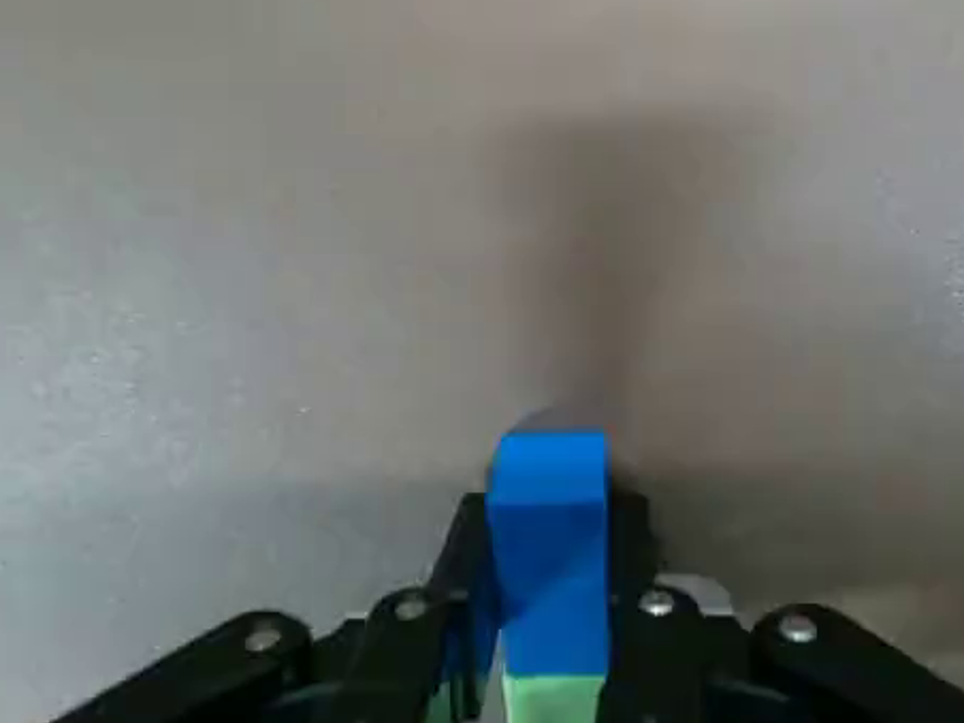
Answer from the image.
**Question:** fingers -> the blue cube @ (551, 497): lateral, vertical, depth? Measure in centimeters.
**Answer:** 0.0cm left / 1.7cm up / 2.3cm back

**Question:** Tell me how far the end effector's fingertips are from the green cube @ (547, 715). Measure in centimeters.
**Answer:** 3.1cm

